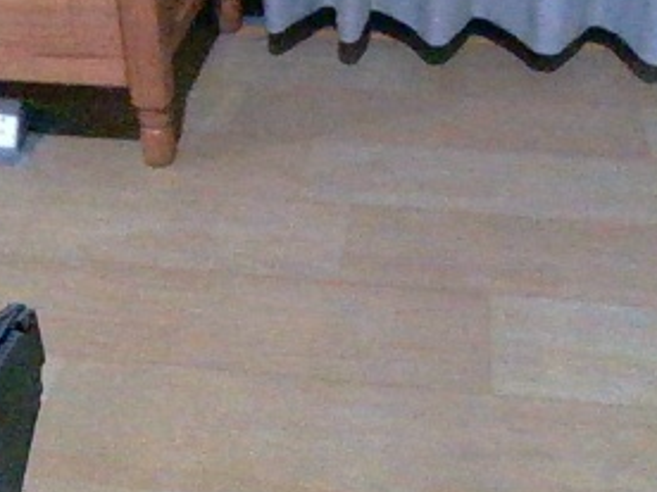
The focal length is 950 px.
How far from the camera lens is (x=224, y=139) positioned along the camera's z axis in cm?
113.1

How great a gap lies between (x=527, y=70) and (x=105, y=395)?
720mm

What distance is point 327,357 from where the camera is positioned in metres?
0.86

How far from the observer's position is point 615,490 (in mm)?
746

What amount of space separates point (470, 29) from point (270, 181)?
474mm

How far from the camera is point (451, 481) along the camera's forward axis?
75.6cm

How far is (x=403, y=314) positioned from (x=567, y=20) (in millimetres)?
506

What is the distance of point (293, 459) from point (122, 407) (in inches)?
6.06

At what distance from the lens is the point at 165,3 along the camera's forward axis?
37.10 inches

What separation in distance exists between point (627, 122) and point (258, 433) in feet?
2.09

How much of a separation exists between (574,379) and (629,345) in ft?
0.23

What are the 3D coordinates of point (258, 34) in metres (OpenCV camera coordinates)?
(-0.100, -0.303, 1.332)

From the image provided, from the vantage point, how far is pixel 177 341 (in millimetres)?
878

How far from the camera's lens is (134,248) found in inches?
38.48

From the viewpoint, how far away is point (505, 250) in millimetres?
979

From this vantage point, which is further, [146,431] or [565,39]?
[565,39]

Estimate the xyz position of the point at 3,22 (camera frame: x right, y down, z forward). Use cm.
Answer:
(-32.6, -22.5, 93.4)

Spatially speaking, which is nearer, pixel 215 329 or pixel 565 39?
pixel 215 329

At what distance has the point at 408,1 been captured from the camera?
1208mm

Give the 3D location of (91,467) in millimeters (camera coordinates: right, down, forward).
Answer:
(-184, 170, 764)
